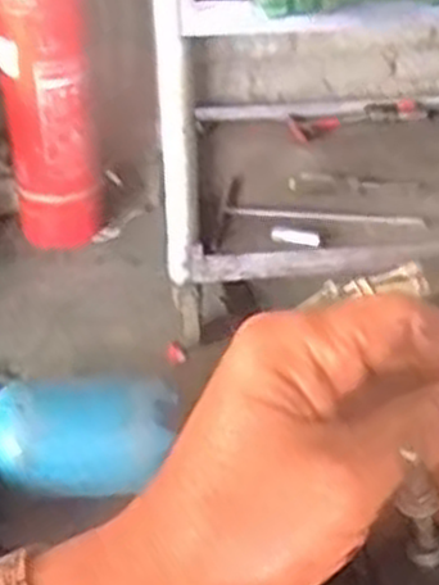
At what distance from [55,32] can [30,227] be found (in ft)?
0.978

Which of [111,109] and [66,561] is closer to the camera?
[66,561]

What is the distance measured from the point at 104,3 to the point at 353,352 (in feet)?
4.204

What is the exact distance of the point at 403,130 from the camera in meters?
1.510

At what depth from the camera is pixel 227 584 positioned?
0.899 feet

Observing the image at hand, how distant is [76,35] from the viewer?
1440 mm

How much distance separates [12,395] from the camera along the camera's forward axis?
113.7cm

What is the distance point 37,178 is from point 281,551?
124.9 cm

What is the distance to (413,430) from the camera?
0.281m

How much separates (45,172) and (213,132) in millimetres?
277

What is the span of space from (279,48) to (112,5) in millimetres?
302

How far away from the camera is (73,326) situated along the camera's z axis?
1.371 metres

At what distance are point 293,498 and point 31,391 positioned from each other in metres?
0.901

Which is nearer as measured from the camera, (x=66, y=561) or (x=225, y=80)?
(x=66, y=561)

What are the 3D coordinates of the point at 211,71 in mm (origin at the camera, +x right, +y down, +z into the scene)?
(-13, -353, 1644)

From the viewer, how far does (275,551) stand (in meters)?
0.272

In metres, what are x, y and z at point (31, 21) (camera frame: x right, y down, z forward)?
(-0.241, -0.348, 1.333)

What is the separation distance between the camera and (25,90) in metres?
1.401

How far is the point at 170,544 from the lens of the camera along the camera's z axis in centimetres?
27.7

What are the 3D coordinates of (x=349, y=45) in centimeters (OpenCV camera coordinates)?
(21.7, -40.9, 169.5)
